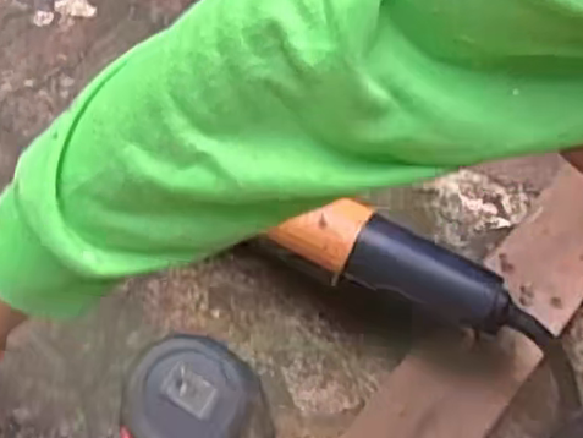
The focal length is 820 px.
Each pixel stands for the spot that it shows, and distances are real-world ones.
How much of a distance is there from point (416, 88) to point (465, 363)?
1.049 ft

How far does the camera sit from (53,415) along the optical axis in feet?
1.675

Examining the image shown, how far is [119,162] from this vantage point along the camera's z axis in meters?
0.325

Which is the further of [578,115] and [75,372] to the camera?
[75,372]

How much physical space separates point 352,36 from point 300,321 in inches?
13.04

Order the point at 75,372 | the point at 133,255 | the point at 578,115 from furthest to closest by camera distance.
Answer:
the point at 75,372 > the point at 133,255 > the point at 578,115

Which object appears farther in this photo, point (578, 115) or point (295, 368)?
point (295, 368)

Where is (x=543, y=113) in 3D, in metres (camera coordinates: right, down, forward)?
(0.077, -0.034, 0.271)

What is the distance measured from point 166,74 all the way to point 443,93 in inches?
4.00

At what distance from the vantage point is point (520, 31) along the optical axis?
25.3 centimetres

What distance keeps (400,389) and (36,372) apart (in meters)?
0.230

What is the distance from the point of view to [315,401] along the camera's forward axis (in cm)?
54.6

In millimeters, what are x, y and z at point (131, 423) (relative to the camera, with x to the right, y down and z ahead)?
(-95, 119, 484)

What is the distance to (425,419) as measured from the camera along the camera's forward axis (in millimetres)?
531

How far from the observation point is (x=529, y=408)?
56.4cm

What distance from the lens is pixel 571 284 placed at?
60.2 cm

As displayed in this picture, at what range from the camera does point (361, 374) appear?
0.558 meters

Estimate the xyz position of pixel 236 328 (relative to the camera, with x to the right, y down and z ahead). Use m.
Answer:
(-0.038, 0.073, 0.562)

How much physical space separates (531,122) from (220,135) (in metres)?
0.108

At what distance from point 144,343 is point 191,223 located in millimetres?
228

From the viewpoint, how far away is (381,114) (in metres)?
0.282

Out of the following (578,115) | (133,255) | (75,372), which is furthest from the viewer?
(75,372)
